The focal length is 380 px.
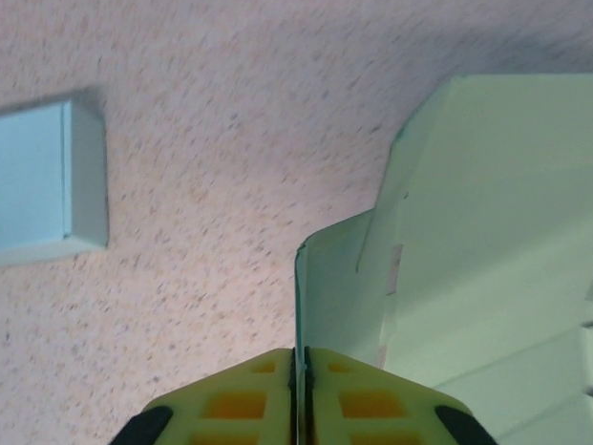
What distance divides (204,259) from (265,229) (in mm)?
52

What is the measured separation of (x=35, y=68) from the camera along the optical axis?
33.5cm

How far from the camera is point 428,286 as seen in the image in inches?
9.11

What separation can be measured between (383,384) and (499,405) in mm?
203

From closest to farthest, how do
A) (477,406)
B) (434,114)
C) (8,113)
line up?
(477,406) → (434,114) → (8,113)

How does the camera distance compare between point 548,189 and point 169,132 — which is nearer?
point 548,189

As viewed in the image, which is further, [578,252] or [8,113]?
[8,113]

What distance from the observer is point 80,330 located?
288 mm

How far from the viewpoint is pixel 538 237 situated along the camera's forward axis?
0.756ft

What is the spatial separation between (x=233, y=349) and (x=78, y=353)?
0.415 ft

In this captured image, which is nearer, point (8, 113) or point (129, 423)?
point (129, 423)

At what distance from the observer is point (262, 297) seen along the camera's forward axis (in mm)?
267

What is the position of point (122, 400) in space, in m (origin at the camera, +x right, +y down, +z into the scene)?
(-0.130, 0.133, 0.274)

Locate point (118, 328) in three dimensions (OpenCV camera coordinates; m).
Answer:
(-0.136, 0.082, 0.283)

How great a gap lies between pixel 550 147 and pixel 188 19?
29.1 cm

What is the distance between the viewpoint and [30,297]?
301 millimetres

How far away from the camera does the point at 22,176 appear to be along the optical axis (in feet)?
0.882

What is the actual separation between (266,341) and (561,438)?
0.614 ft

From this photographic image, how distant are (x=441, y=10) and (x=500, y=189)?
0.144m

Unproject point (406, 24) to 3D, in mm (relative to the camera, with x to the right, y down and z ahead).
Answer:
(82, -148, 280)

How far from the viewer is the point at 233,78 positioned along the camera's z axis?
0.298 meters

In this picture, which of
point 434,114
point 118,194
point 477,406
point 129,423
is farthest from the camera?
point 118,194

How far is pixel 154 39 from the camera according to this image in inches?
12.48
